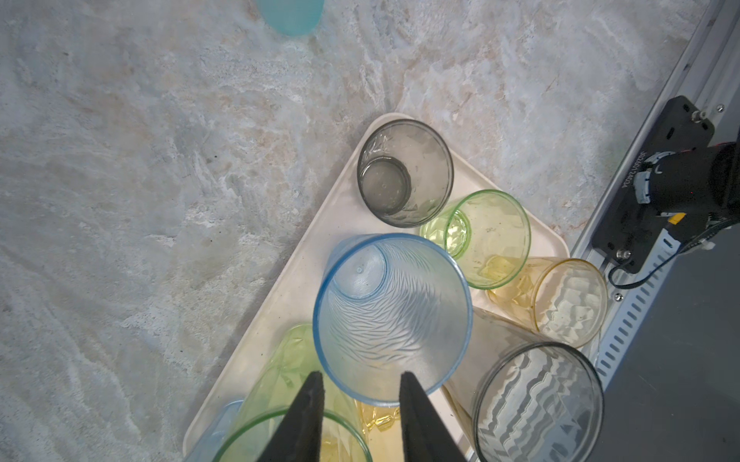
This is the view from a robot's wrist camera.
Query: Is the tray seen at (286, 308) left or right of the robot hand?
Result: left
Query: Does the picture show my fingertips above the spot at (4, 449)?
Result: yes
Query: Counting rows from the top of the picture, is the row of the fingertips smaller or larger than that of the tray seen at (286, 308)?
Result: larger
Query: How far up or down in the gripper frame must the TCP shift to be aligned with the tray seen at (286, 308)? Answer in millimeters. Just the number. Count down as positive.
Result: 91
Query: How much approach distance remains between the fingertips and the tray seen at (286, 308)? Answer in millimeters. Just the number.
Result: 138
